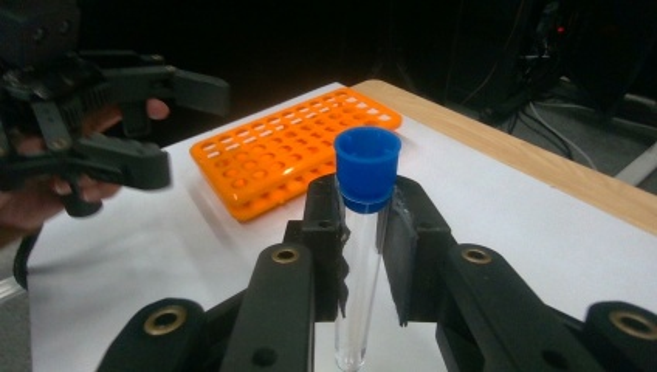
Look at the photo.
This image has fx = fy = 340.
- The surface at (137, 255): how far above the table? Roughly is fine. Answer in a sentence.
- It's 0.00 meters up.
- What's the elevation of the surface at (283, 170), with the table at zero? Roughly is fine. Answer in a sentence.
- It's 0.05 meters up.
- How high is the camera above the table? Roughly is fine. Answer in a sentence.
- It's 0.26 meters up.
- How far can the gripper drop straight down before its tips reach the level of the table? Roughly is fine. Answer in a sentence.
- The tips are 0.19 meters up.
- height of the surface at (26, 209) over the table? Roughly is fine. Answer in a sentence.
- Its height is 0.10 meters.
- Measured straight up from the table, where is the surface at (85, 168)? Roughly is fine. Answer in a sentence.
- It's 0.17 meters up.
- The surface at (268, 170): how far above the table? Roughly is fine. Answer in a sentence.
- Its height is 0.05 meters.
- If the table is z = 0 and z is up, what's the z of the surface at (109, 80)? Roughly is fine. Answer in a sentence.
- Its height is 0.19 meters.
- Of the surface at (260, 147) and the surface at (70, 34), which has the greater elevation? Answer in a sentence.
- It's the surface at (70, 34).
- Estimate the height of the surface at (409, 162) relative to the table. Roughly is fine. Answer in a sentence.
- Its height is 0.00 meters.
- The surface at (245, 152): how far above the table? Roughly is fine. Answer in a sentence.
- It's 0.05 meters up.
